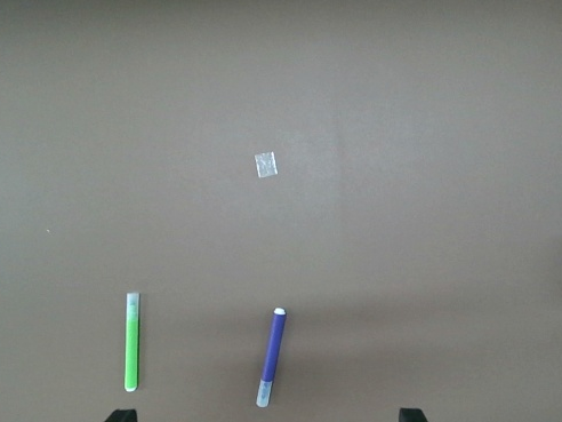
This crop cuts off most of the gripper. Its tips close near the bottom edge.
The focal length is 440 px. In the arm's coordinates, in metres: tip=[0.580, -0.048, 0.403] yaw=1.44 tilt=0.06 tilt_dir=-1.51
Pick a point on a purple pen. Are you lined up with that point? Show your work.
Purple pen: pixel (272, 358)
Spot straight below the gripper: (308, 268)
Error right in the image ≈ -0.050 m
Error up in the image ≈ -0.117 m
Image right, in the arm's axes = (cos(yaw), sin(yaw)) = (cos(1.44), sin(1.44)) = (0.130, 0.991)
Image up, in the arm's axes = (-sin(yaw), cos(yaw)) = (-0.991, 0.130)
Move = error right · image right + error up · image up = -0.050 · (0.130, 0.991) + (-0.117) · (-0.991, 0.130) = (0.109, -0.065) m
New position = tip + move = (0.580, -0.048) + (0.109, -0.065) = (0.689, -0.113) m
Distance to move = √(0.109² + (-0.065)²) = 0.127 m
Lined up (within 0.02 m)? 0.127 ≥ 0.02, so no
